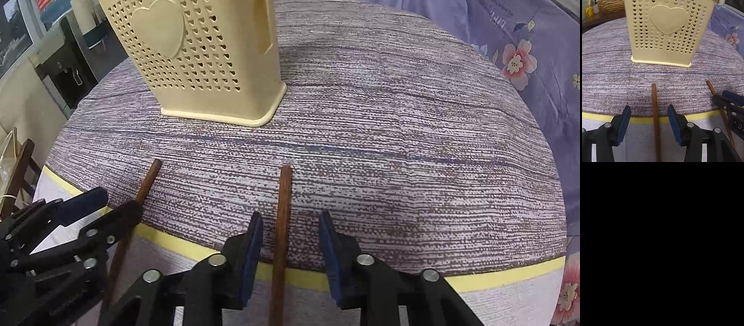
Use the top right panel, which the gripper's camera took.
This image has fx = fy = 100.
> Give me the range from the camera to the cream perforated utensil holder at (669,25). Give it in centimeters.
12.9
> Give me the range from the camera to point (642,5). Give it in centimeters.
10.1
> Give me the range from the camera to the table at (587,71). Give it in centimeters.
15.9
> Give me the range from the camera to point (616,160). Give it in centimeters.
8.1
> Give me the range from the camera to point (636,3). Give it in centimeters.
9.7
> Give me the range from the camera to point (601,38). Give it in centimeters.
24.8
